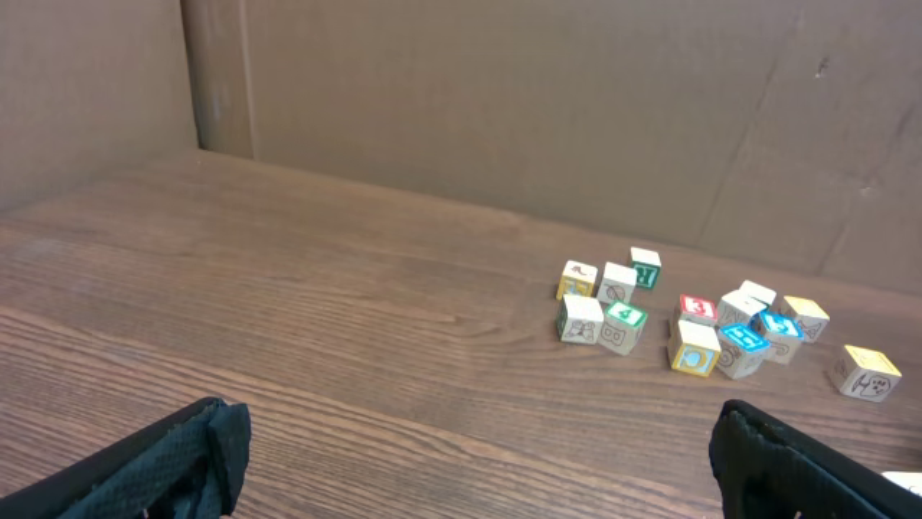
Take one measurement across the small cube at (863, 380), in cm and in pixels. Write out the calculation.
True size ≈ 4.2 cm
Opposite edges: (859, 398), (871, 349)
Apparent size = sqrt((871 - 859)^2 + (398 - 349)^2) = 50 px
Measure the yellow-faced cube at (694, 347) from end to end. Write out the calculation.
True size ≈ 4.1 cm
Opposite edges: (688, 372), (700, 324)
Apparent size = sqrt((700 - 688)^2 + (372 - 324)^2) = 49 px
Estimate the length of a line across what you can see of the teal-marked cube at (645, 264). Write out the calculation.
True size ≈ 4.0 cm
Opposite edges: (645, 250), (645, 287)
Apparent size = 287 - 250 = 37 px
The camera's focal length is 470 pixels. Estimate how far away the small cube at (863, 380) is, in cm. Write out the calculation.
Depth = focal length * true size / apparent size = 470 * 4.2 / 50 = 39.5 cm
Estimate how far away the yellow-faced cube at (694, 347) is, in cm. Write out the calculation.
Depth = focal length * true size / apparent size = 470 * 4.1 / 49 = 39.3 cm
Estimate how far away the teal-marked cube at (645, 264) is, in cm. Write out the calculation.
Depth = focal length * true size / apparent size = 470 * 4.0 / 37 = 50.8 cm
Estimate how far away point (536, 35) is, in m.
0.549
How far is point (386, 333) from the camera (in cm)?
38.1
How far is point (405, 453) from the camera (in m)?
0.285
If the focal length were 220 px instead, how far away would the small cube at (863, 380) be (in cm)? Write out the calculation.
Depth = focal length * true size / apparent size = 220 * 4.2 / 50 = 18.5 cm
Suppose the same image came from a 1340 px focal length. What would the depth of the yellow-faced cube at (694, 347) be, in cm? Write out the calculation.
Depth = focal length * true size / apparent size = 1340 * 4.1 / 49 = 112.1 cm
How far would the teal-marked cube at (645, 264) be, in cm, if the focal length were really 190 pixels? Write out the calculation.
Depth = focal length * true size / apparent size = 190 * 4.0 / 37 = 20.5 cm
